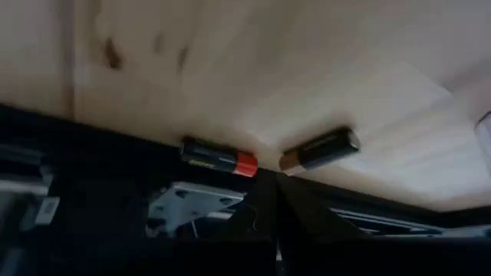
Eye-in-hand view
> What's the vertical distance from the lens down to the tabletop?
Approximately 6.9 centimetres
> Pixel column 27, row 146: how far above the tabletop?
Approximately 1.5 centimetres
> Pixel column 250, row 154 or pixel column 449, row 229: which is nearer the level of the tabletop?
Pixel column 250, row 154
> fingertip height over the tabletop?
Approximately 3.3 centimetres
